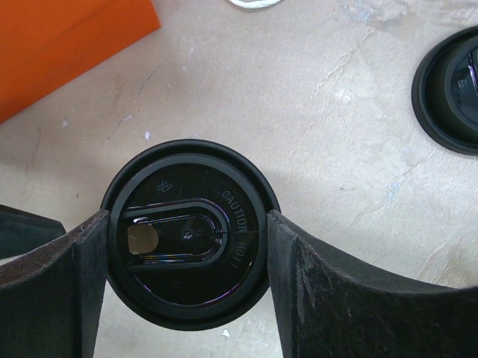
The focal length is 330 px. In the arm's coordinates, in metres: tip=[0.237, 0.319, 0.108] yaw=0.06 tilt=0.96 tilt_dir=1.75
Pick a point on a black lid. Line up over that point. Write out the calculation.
Black lid: at (189, 201)
Spot straight below the gripper: (188, 217)
Error right in the picture ≈ 0.002 m
Error up in the picture ≈ 0.007 m
Picture right, in the arm's axes = (cos(yaw), sin(yaw)) = (cos(0.06), sin(0.06)) = (0.998, 0.060)
Picture up, in the arm's axes = (-sin(yaw), cos(yaw)) = (-0.060, 0.998)
Move = error right × picture right + error up × picture up = 0.002 × (0.998, 0.060) + 0.007 × (-0.060, 0.998) = (0.002, 0.007) m
Goal = tip + move = (0.237, 0.319) + (0.002, 0.007) = (0.239, 0.326) m
Distance to move = √(0.002² + 0.007²) = 0.007 m
Lined up before the move (within 0.02 m)? 0.007 < 0.02, so yes
